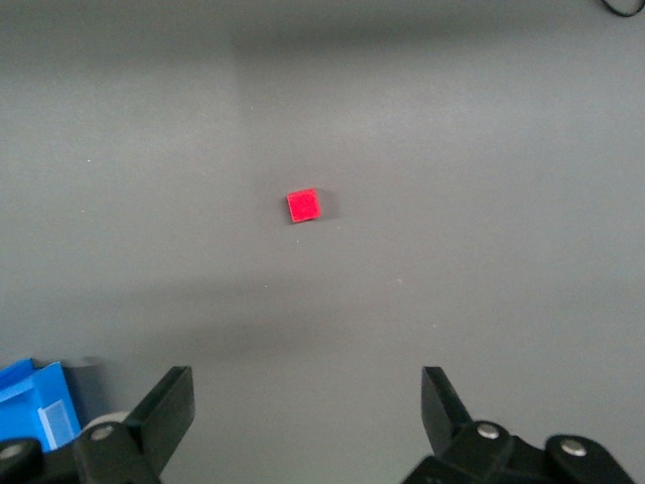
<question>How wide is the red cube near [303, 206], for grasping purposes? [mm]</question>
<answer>I'd say 39 mm.</answer>
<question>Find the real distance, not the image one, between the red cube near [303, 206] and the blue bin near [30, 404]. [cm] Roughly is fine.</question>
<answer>Around 45 cm, point to point.</answer>
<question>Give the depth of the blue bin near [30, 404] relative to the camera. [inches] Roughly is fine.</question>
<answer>Close to 20 in.</answer>
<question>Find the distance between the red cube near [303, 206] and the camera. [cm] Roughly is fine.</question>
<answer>Approximately 52 cm.</answer>
